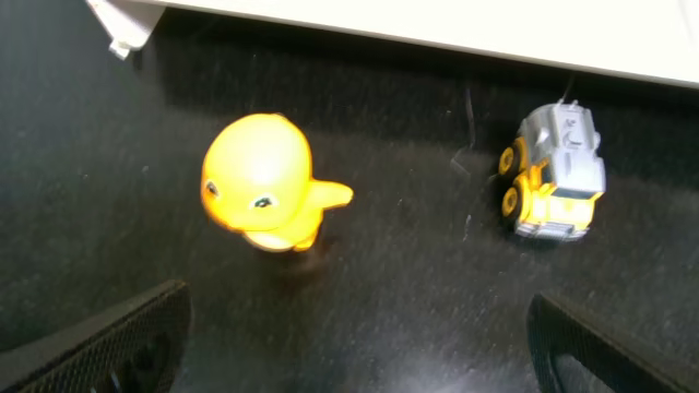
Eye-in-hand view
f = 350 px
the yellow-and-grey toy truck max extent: 115 millimeters
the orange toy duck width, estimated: 67 millimeters
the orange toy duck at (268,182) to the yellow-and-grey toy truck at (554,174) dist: 218 millimeters
